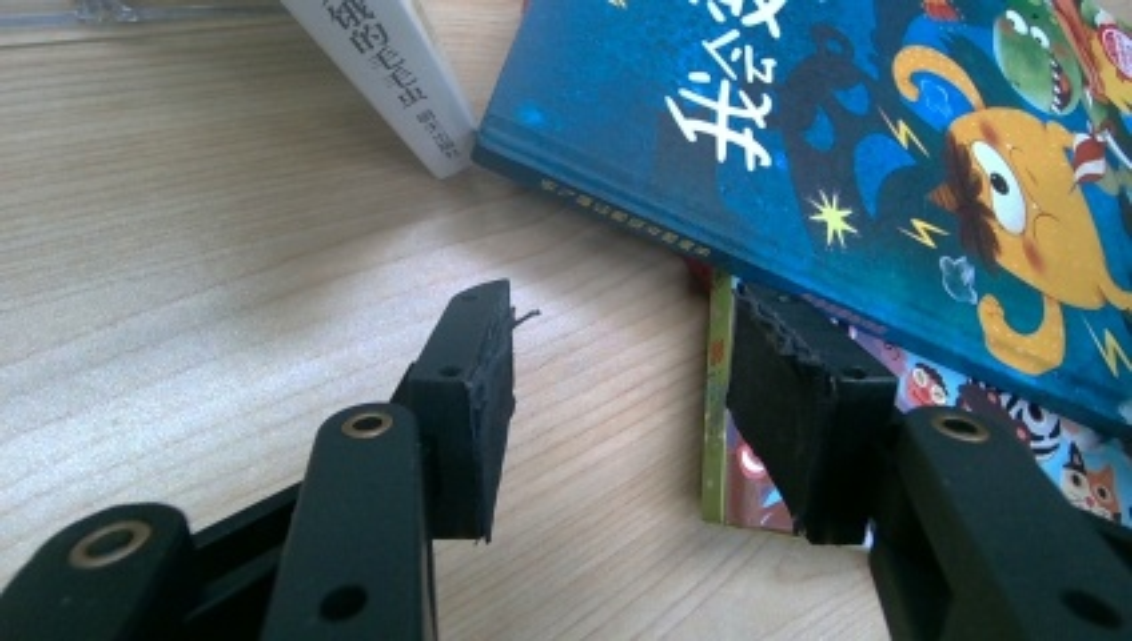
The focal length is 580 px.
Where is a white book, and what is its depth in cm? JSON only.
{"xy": [372, 33], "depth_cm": 9.8}
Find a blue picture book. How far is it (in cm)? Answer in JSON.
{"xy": [863, 148], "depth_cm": 18.1}
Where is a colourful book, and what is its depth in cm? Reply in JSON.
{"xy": [1082, 458], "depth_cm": 18.1}
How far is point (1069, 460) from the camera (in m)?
0.178
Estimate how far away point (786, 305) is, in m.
0.099
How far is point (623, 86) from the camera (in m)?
0.155
